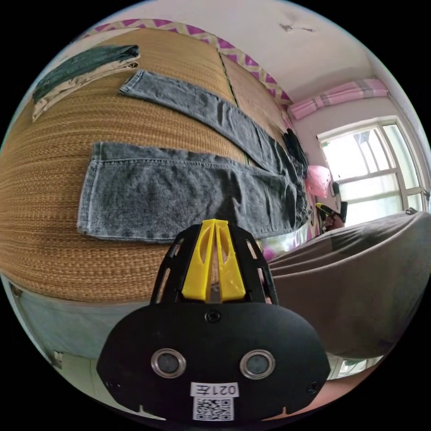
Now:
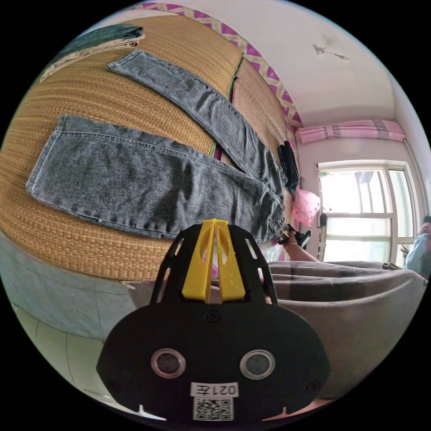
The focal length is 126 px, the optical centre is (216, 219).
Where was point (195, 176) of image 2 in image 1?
[239, 182]
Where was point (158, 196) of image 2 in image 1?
[218, 206]
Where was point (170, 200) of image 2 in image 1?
[228, 207]
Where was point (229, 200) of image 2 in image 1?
[263, 198]
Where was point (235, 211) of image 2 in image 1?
[269, 207]
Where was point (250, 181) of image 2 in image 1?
[274, 178]
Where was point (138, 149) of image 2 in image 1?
[191, 169]
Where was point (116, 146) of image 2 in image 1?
[171, 168]
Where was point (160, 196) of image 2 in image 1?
[219, 206]
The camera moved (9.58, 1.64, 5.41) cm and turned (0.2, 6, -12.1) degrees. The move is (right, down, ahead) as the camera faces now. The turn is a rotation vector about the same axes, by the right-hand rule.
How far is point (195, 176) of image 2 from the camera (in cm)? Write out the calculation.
Match in image 1: (239, 182)
Lens distortion: small
With the camera's turn undone = (239, 182) rotated by (-0.2, -6, 12.1) degrees = (233, 187)
Disparity in x = 233 - 195 = 38 px
Pixels from centre = 233 - 216 = 17 px
Depth = (focal length * move right - pixels from centre * move ahead) / disparity = (126 * 9.58 - 17 * 5.41) / 38 = (1207.08 - 91.97) / 38 = 1115.11 / 38 = 29.3 cm
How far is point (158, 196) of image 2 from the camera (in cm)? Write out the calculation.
Match in image 1: (218, 206)
Lens distortion: too large to triangulate
Estimated depth ~ 23.4 cm
